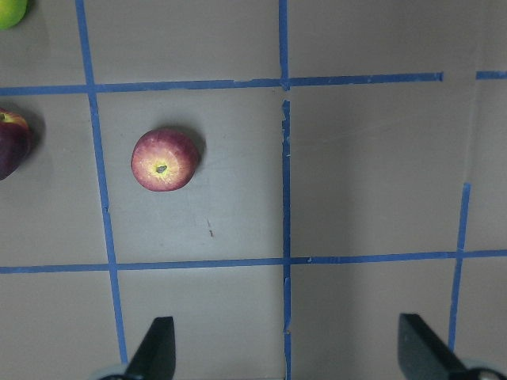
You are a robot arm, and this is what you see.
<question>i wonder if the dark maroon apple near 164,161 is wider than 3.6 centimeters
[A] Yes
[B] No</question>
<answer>[A] Yes</answer>
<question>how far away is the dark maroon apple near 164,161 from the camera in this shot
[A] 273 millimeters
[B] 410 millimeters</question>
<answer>[B] 410 millimeters</answer>
